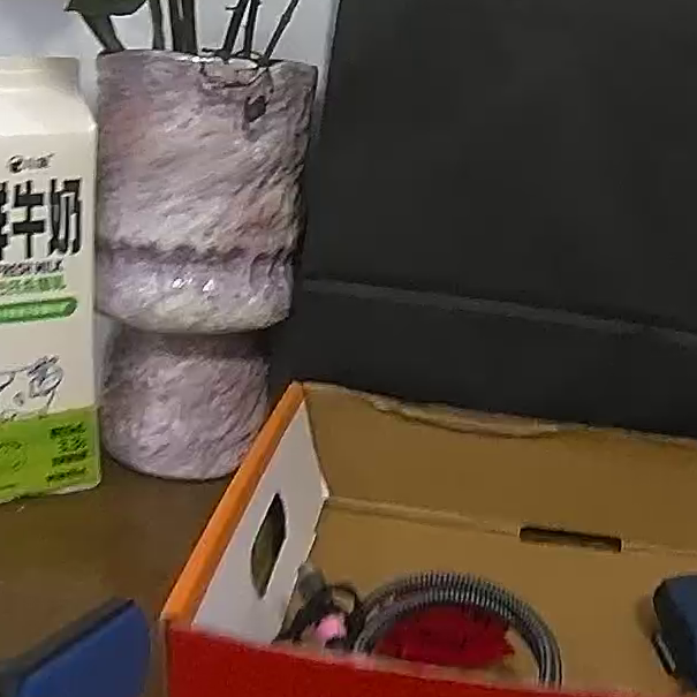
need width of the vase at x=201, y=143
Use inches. ~4.2 in
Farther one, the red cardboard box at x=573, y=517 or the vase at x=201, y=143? the red cardboard box
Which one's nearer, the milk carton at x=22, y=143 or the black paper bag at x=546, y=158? the milk carton
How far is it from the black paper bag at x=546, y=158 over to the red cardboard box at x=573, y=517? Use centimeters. ~19.5 cm
